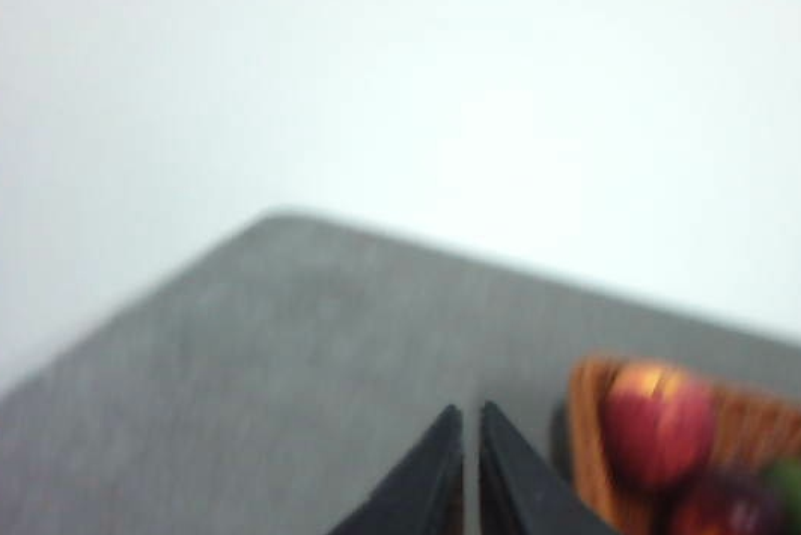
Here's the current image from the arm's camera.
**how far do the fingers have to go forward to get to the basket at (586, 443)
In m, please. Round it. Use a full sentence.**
Only counting the approach direction, the basket at (586, 443) is forward of the fingertip plane by 0.22 metres.

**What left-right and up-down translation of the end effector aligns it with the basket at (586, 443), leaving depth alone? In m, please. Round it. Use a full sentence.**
The in-plane displacement between the gripper axis and the basket at (586, 443) amounts to 0.06 metres right and 0.16 metres down.

